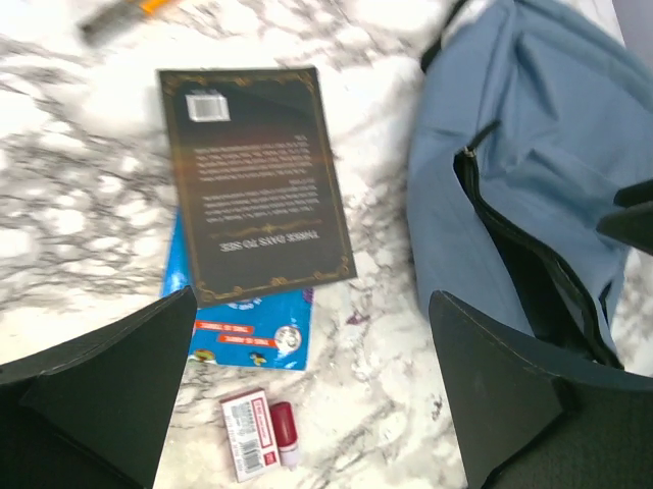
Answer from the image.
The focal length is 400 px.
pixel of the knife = no knife visible
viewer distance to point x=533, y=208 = 18.0 in
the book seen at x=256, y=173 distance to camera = 14.0 in
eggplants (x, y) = no eggplants visible
